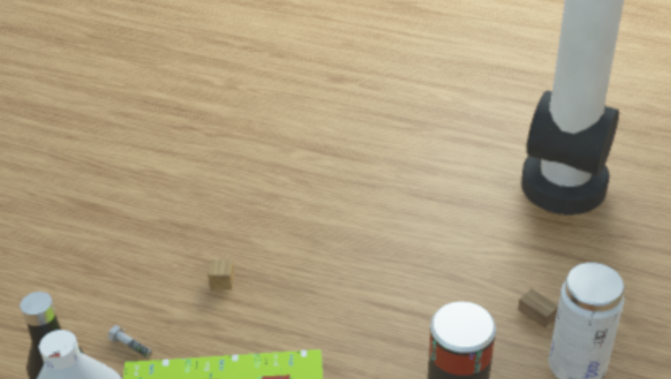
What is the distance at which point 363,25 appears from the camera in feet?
6.000

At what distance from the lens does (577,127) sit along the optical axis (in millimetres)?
1374

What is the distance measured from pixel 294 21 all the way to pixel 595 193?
0.666m

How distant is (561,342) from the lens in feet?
3.909

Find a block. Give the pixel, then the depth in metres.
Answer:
[221,274], 1.340 metres

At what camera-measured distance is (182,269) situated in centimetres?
138.8

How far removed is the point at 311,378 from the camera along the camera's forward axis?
123.1cm

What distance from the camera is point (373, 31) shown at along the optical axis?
5.948 feet

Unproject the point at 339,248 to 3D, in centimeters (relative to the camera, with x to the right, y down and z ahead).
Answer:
(0.6, 8.1, 141.2)

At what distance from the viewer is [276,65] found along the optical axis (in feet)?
5.709

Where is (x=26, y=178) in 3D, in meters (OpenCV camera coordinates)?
(-0.449, -0.015, 1.534)

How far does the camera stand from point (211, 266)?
4.432 feet
